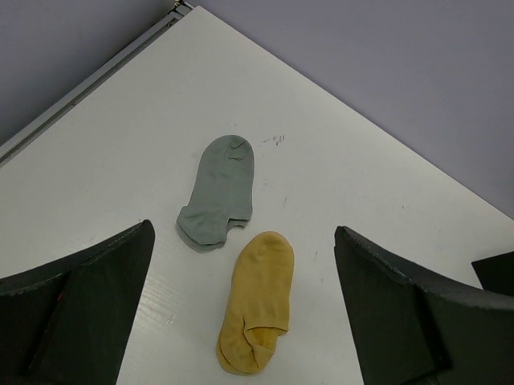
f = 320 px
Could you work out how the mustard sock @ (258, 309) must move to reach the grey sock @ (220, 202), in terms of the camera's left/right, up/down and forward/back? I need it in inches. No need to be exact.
Left 2 inches; up 5 inches; forward 2 inches.
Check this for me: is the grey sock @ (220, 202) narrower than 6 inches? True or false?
True.
